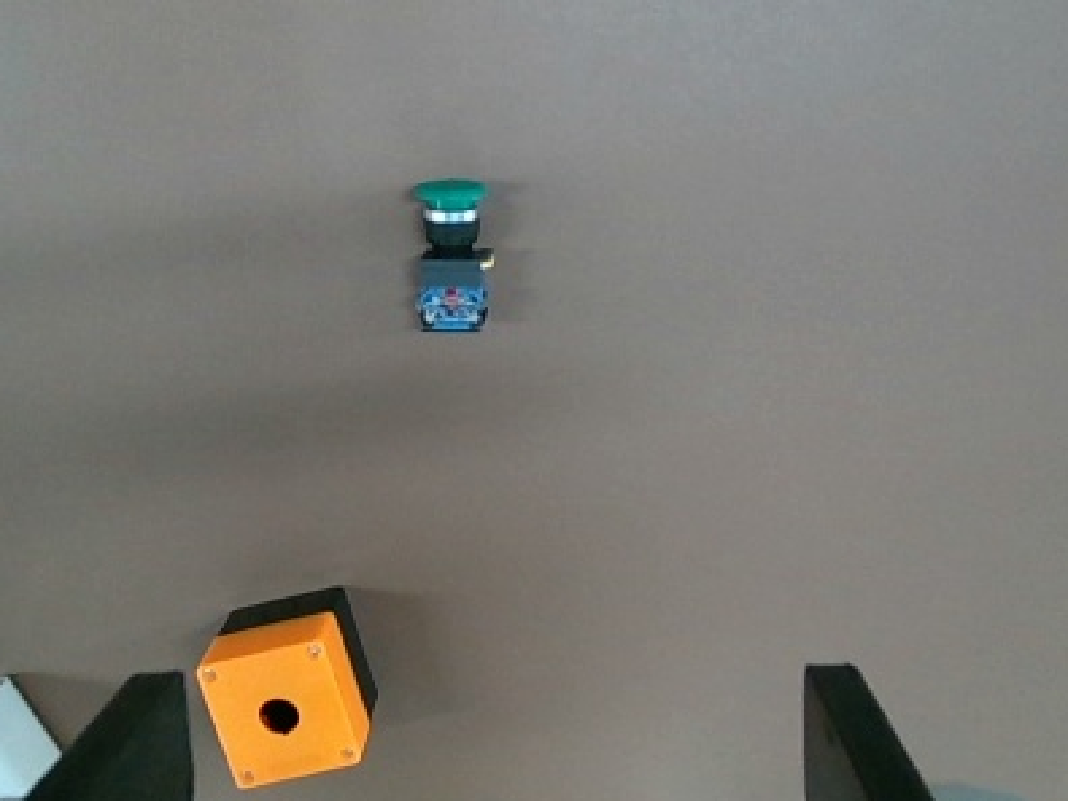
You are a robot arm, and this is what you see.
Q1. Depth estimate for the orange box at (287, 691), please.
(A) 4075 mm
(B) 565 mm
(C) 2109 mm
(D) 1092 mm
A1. B

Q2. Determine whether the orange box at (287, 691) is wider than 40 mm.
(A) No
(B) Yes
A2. B

